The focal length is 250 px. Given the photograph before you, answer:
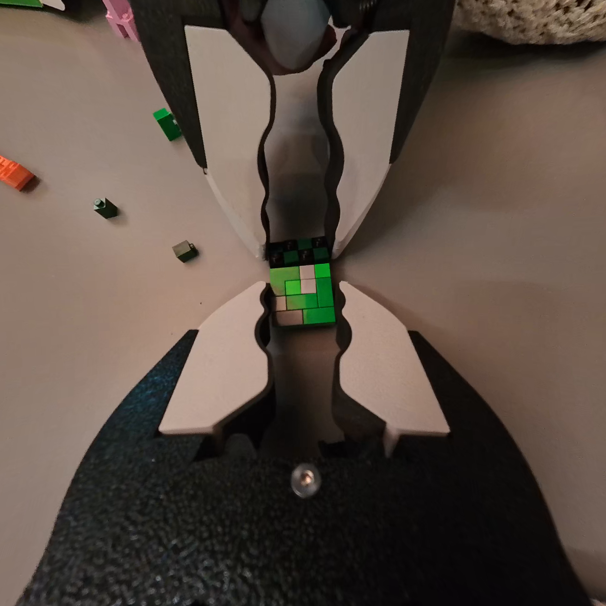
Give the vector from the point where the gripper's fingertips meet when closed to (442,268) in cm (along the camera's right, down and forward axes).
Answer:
(8.0, -1.1, 0.3)

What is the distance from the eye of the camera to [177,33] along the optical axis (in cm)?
7.8

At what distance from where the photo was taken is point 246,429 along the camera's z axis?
0.227 feet

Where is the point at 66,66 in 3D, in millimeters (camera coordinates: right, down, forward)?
(-204, -204, 219)

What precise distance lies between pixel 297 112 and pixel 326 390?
7.70 inches

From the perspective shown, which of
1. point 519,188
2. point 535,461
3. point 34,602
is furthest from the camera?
point 519,188

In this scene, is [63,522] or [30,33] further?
[30,33]

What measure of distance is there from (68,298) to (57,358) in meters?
0.037

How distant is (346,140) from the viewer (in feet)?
0.334

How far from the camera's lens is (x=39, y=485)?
128 mm

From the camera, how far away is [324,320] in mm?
126

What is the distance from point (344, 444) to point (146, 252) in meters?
0.163

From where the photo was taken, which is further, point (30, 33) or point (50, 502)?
point (30, 33)

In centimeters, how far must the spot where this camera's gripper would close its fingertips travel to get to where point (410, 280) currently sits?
6.2

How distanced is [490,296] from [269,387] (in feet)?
0.443

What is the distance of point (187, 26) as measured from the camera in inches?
3.06

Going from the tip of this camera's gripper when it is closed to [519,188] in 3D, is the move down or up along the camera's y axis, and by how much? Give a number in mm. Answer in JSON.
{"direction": "up", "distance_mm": 62}

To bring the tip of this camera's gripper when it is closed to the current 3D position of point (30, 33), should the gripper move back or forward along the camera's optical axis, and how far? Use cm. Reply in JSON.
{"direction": "forward", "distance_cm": 9.1}

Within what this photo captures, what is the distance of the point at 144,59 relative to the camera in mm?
216

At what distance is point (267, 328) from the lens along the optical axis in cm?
10.8

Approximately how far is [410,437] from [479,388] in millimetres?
92

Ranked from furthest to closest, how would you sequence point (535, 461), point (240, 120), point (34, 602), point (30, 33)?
point (30, 33), point (535, 461), point (240, 120), point (34, 602)

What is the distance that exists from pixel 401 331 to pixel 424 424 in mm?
37

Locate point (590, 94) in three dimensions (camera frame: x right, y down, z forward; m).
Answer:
(0.197, -0.143, 0.174)

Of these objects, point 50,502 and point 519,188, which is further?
point 519,188

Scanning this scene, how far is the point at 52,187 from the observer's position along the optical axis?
183 millimetres

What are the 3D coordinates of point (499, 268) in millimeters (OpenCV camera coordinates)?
(112, -20, 145)
